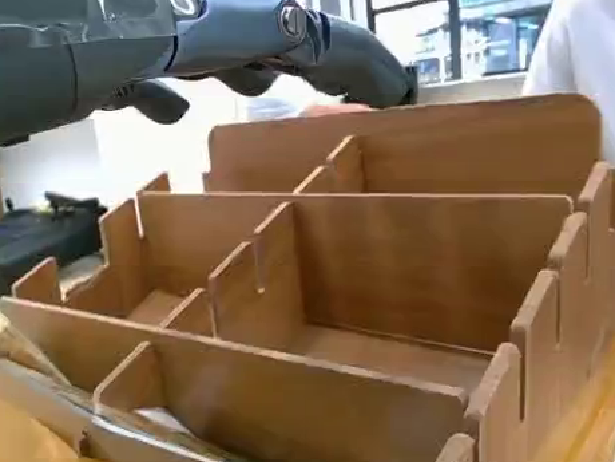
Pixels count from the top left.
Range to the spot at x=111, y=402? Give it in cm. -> About 16.3 cm
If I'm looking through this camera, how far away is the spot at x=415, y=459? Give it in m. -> About 0.132 m
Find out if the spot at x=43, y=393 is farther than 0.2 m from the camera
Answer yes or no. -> No
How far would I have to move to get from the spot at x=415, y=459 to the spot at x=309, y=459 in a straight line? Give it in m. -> About 0.031 m
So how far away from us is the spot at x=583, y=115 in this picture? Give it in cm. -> About 19.9 cm
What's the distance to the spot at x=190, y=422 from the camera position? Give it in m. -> About 0.173 m
